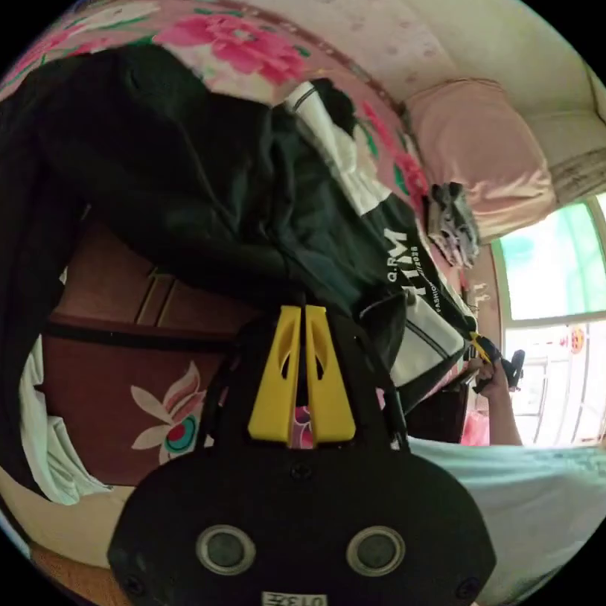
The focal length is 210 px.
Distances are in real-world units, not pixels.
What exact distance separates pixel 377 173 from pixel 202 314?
66.8 cm

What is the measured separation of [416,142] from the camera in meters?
1.020

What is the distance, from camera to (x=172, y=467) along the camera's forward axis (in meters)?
0.042

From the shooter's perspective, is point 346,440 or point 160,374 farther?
point 160,374

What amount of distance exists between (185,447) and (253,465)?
22.5 centimetres

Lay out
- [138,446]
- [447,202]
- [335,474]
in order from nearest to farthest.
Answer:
[335,474] → [138,446] → [447,202]

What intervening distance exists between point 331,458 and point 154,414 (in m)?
0.225

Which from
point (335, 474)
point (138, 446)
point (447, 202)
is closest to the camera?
point (335, 474)

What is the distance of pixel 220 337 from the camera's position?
0.789ft

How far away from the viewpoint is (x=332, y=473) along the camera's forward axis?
0.044 meters

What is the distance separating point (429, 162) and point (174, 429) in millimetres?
1579

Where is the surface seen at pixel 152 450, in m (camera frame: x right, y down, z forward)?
(-0.168, 0.163, 0.161)

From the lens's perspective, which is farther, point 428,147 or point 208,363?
point 428,147

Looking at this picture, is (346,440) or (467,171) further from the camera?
(467,171)

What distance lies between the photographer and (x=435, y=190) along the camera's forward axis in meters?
0.771

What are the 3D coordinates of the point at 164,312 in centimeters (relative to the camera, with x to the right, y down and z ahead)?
(-15.5, 0.9, 20.4)

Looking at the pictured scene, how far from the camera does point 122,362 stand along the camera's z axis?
0.163m

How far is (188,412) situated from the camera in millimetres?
200

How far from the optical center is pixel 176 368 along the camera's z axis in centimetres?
20.2

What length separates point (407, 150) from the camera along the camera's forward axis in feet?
2.930

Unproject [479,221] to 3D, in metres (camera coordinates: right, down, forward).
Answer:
(1.063, -0.503, 0.949)

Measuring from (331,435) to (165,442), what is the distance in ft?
0.758

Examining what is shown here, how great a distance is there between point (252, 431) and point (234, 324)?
208mm
